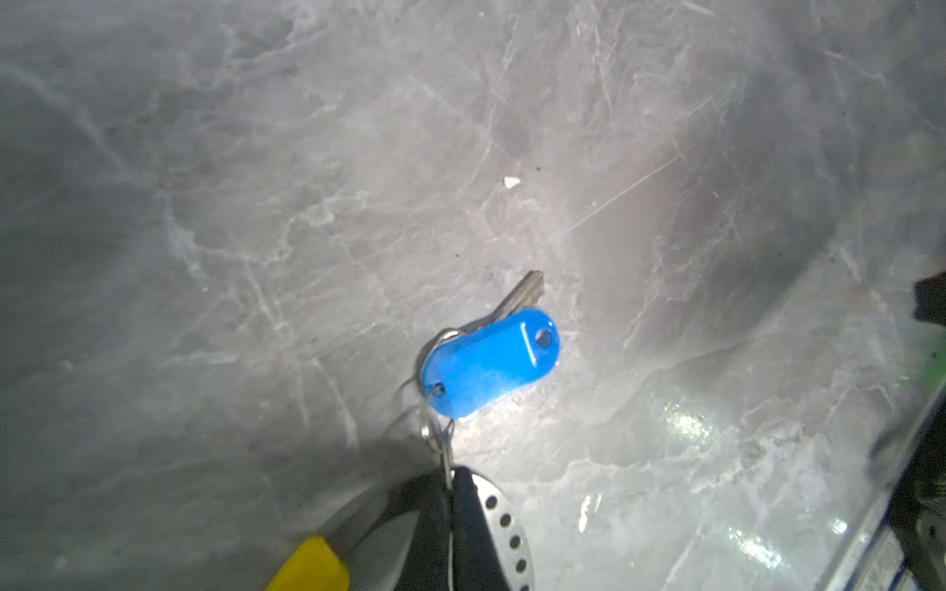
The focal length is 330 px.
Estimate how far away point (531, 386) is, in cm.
11.4
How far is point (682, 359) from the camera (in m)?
0.136
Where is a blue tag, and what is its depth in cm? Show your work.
Pixel: (490, 362)
Edge pixels: (475, 331), (507, 393)
Size in pixels = √((507 - 475)² + (393 - 331)²) = 70 px
Physical size ≈ 2.1 cm
Distance = focal length × physical size / size in pixels = 330 × 2.1 / 70 = 9.9 cm
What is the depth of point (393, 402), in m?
0.099
